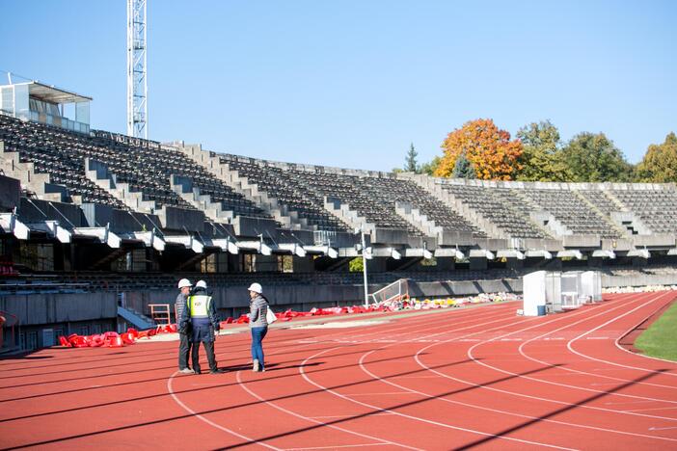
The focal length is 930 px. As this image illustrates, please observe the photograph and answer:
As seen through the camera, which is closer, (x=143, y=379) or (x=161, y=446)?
(x=161, y=446)

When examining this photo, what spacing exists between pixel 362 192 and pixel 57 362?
45532mm

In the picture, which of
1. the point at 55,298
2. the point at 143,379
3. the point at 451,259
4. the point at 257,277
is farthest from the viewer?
the point at 451,259

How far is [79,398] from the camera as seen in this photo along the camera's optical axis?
45.6 ft

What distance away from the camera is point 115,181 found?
41156 millimetres

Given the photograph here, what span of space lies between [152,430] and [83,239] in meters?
23.6

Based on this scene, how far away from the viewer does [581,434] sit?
10.4 m

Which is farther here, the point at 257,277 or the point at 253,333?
the point at 257,277

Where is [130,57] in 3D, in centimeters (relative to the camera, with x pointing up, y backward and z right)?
(1153, -6369, -1424)

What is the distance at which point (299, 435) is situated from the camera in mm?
10562

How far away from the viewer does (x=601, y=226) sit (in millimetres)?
70875

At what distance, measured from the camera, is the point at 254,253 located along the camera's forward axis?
4734 centimetres

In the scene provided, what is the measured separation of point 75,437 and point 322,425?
9.37ft

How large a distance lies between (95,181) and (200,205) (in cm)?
646

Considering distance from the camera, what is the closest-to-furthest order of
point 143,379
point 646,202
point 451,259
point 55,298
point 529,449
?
point 529,449 → point 143,379 → point 55,298 → point 451,259 → point 646,202

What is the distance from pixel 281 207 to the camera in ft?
168

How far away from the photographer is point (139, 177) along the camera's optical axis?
148 ft

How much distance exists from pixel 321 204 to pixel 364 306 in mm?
12880

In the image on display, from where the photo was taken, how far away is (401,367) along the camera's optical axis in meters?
17.8

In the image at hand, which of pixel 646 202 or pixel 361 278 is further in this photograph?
pixel 646 202

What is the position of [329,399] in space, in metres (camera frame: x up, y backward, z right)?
(-2.52, -13.45, -0.13)

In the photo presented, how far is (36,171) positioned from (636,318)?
2312 centimetres

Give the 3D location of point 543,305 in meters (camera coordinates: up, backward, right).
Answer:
(-3.05, -35.22, 7.76)
